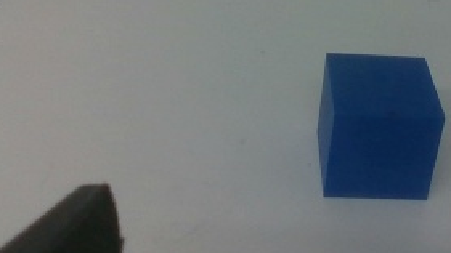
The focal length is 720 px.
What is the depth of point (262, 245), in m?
0.316
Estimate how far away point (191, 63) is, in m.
0.436
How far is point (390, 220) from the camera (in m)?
0.337
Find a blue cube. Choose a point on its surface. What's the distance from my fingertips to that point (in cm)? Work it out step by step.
Where the fingertips would meet: at (354, 221), depth ~ 11.9 cm
Blue cube: at (382, 117), depth ~ 31.5 cm
Ahead = object depth - fingertip depth = 31.5 - 11.9 = 19.6 cm
Right of the fingertips ~ 1.8 cm
Down from the fingertips ~ 0.2 cm
Total distance = sqrt(ahead**2 + right**2 + down**2) = sqrt(19.6**2 + 1.8**2 + 0.2**2) = 19.7 cm
